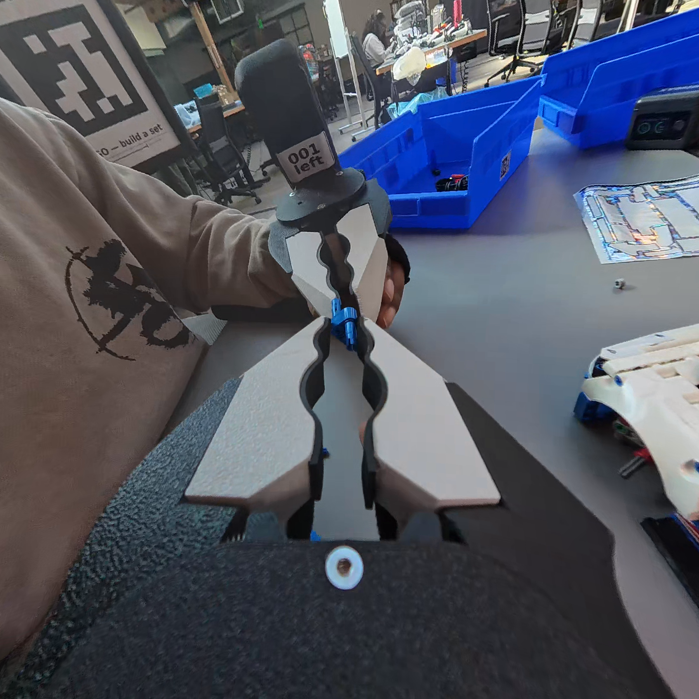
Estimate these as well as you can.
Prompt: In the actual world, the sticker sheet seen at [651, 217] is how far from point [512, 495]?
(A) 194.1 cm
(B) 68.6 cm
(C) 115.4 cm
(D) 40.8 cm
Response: D

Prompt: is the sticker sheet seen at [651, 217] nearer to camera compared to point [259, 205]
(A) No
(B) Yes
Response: B

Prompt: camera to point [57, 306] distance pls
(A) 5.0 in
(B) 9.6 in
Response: B

